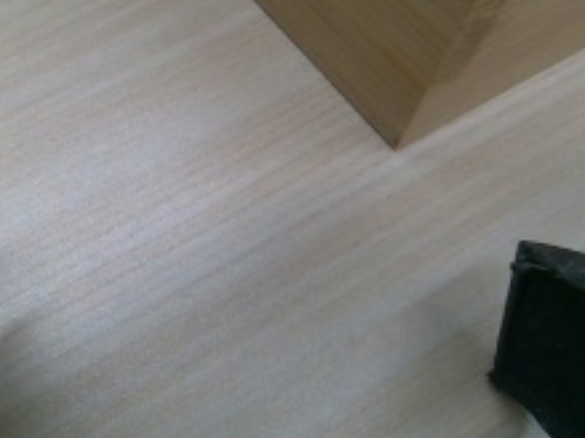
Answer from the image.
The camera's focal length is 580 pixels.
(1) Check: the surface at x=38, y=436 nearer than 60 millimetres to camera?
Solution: no
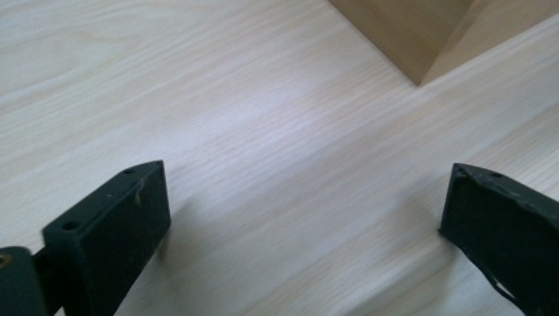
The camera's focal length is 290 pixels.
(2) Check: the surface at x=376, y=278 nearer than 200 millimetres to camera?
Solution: yes
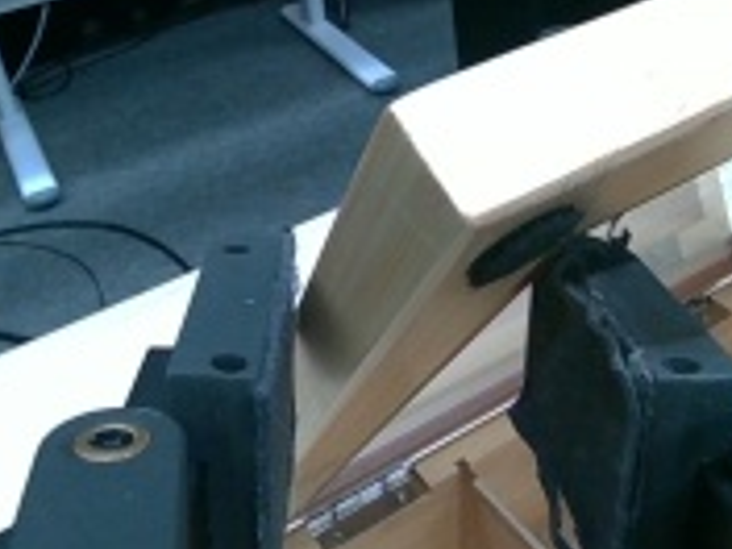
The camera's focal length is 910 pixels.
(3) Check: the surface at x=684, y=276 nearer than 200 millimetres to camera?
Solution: no
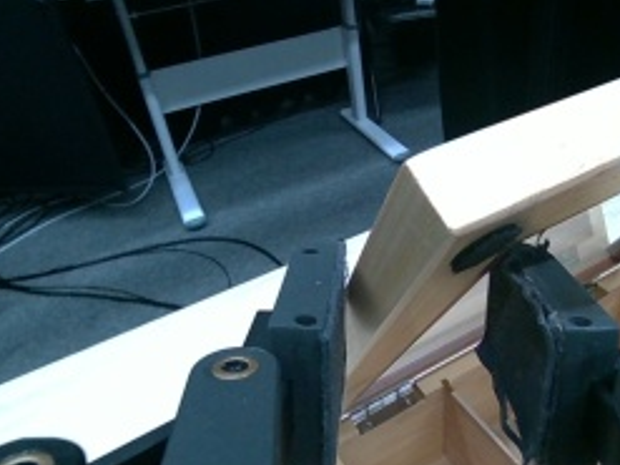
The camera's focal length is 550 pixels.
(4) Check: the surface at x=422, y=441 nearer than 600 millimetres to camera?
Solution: yes
